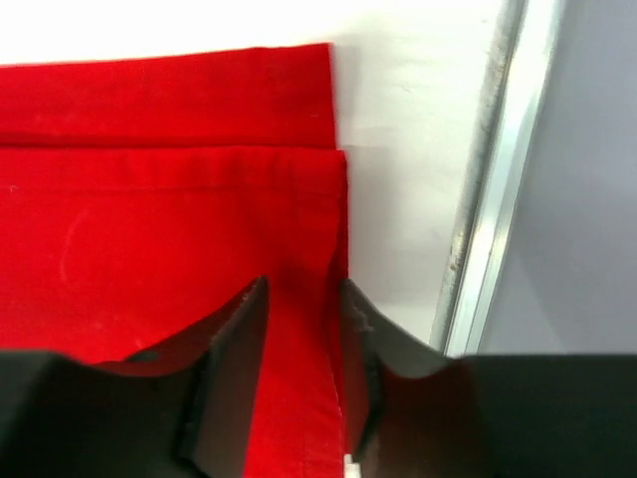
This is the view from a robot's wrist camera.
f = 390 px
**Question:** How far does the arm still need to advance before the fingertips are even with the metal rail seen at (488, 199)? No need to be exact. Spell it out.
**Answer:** Twenty-six millimetres.

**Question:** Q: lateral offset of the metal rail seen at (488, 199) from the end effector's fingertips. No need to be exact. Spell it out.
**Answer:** Right: seventy-one millimetres.

